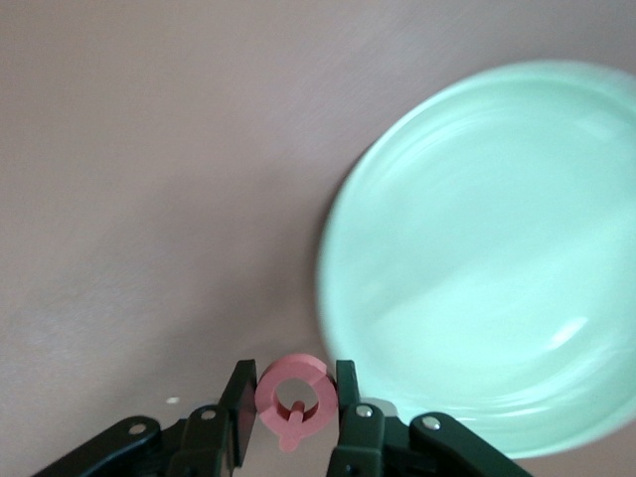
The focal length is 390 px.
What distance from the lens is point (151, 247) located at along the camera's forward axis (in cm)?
20.6

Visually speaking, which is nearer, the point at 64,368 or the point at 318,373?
the point at 318,373

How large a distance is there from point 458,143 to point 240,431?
0.538ft

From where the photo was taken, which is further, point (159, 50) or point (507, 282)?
point (507, 282)

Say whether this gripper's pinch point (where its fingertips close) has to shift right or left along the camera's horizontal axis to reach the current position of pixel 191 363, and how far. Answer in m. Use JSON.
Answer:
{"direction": "left", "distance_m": 0.063}

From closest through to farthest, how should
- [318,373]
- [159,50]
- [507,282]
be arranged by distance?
[318,373]
[159,50]
[507,282]

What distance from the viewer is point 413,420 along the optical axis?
0.360 feet

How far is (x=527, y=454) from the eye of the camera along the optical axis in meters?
0.206

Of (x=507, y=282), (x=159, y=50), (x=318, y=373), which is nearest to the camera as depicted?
(x=318, y=373)

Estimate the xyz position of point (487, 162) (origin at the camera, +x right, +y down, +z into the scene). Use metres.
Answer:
(0.087, -0.040, 0.199)

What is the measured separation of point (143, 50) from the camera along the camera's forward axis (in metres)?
0.188

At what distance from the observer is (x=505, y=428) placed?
21.4 cm

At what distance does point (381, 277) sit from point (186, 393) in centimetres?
13.1

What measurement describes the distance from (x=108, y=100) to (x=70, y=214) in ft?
0.206

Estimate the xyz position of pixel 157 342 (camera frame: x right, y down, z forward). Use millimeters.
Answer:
(-92, 58, 216)

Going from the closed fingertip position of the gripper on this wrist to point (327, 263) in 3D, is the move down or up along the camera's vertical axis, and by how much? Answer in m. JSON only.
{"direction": "up", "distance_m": 0.049}

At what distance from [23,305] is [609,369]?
32.8 centimetres

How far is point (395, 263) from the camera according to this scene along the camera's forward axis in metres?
0.207

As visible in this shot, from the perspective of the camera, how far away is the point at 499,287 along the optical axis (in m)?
0.211

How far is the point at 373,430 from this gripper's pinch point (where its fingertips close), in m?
0.063

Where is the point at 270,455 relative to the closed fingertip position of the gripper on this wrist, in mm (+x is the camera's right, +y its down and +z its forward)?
(-19, 70, 67)

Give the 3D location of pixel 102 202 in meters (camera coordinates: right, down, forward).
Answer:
(-0.114, -0.020, 0.201)

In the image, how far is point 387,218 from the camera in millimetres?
201

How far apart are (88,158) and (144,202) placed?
0.115ft

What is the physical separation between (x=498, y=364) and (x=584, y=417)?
0.052m

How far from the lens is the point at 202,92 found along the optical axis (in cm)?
19.3
